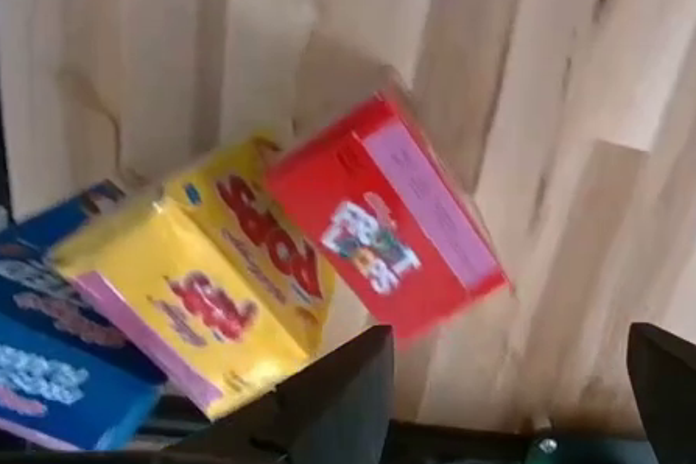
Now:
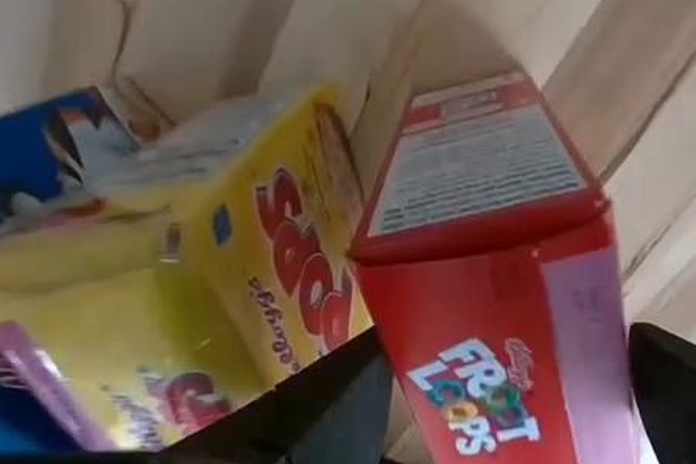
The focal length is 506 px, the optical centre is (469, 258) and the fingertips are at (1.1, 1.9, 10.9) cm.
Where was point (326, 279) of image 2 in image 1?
[289, 244]
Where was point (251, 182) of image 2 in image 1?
[211, 176]
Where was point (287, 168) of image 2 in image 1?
[238, 175]
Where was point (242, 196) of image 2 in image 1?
[205, 183]
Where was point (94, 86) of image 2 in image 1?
[106, 179]
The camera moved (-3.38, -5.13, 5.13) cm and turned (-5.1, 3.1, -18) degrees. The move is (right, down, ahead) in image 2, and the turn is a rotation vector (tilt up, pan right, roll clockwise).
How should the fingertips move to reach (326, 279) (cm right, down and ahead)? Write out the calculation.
Match in image 1: (289, 244)
Lens distortion: small
Corrected for the turn = (289, 244) rotated by (5.1, -3.1, 18) degrees = (277, 137)
Shift in y = 137 − 279 = -142 px
Pixels from centre = 137 − 258 = -121 px
Depth = (focal length × move down − pixels from centre × move ahead) ÷ shift = (506 × (-5.13) − (-121) × 5.13) ÷ (-142) = (-2595.78 − (-620.73)) ÷ (-142) = -1975.05 ÷ (-142) = 13.9 cm
Right of the camera = (x − centre x) × depth ÷ focal length = (326 − 469) × 13.9 ÷ 506 = -3.9 cm
Down from the camera = (y − centre y) × depth ÷ focal length = (279 − 258) × 13.9 ÷ 506 = 0.6 cm
From the fingertips = (right, down, depth) − fingertips = (-3.9, 0.6, 13.9) − (1.1, 1.9, 10.9) = (-5.0, -1.3, 3.0) cm
Would the fingertips close on that exact spot? no
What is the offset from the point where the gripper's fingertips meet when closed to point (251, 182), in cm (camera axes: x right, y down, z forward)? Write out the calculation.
Match in image 1: (211, 176)
Lens distortion: small
Corrected for the turn = (211, 176) rotated by (5.1, -3.1, 18) degrees = (216, 42)
Shift in y = 42 − 182 = -140 px
Pixels from centre = 42 − 258 = -216 px
Depth = (focal length × move down − pixels from centre × move ahead) ÷ shift = (506 × (-5.13) − (-216) × 5.13) ÷ (-140) = (-2595.78 − (-1108.08)) ÷ (-140) = -1487.7 ÷ (-140) = 10.6 cm
Right of the camera = (x − centre x) × depth ÷ focal length = (251 − 469) × 10.6 ÷ 506 = -4.6 cm
Down from the camera = (y − centre y) × depth ÷ focal length = (182 − 258) × 10.6 ÷ 506 = -1.6 cm
From the fingertips = (right, down, depth) − fingertips = (-4.6, -1.6, 10.6) − (1.1, 1.9, 10.9) = (-5.7, -3.5, -0.3) cm
Would the fingertips close on that exact spot? no
